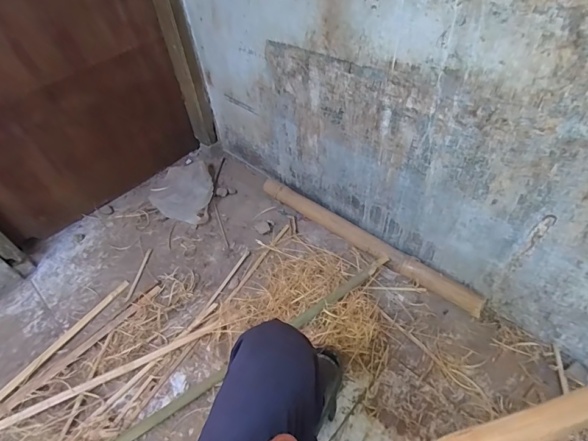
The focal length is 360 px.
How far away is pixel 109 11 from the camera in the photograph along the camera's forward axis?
3.985ft

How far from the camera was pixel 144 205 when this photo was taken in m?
1.488

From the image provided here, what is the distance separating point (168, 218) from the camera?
1.416m

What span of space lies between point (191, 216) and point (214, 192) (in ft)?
0.483

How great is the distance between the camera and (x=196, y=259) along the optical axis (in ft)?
4.174

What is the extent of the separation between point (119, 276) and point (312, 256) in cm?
69.8

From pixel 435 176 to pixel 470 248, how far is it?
233 millimetres

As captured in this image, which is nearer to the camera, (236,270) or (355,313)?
(355,313)

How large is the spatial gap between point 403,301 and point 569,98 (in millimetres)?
684

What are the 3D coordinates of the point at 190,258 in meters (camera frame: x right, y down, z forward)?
(-0.374, 0.138, 1.280)

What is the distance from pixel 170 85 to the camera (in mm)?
1559

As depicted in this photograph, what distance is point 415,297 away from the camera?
1.107 meters

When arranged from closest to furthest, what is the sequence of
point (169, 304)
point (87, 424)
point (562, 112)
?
point (562, 112), point (87, 424), point (169, 304)

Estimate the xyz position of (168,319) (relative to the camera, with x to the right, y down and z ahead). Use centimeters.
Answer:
(-39.4, 31.1, 111.5)

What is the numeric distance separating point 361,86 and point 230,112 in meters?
0.740

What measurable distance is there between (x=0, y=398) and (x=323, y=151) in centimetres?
119.6

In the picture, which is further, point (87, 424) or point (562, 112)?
point (87, 424)

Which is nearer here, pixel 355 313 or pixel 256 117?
pixel 355 313

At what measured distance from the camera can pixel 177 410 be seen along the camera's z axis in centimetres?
93.1

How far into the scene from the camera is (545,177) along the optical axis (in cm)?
72.8

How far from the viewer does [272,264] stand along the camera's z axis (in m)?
1.194

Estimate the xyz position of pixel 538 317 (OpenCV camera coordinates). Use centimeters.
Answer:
(65.6, 26.0, 95.4)

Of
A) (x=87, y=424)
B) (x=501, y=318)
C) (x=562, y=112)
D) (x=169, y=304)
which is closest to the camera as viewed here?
(x=562, y=112)
